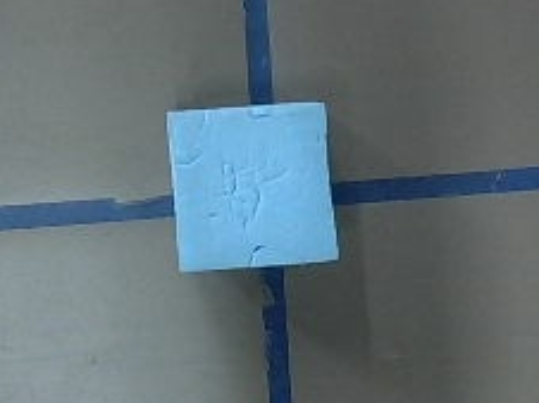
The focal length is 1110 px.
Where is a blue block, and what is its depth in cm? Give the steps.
Location: (251, 163)
Endpoints: (246, 108), (259, 265)
Apparent span = sqrt((259 - 246)^2 + (265 - 108)^2) = 158 px
Actual span ≈ 5.9 cm
Depth = focal length * actual span / apparent span = 1110 * 5.9 / 158 = 41.4 cm
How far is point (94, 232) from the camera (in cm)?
46.6
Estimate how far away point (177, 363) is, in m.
0.48
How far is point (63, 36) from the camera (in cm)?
45.4
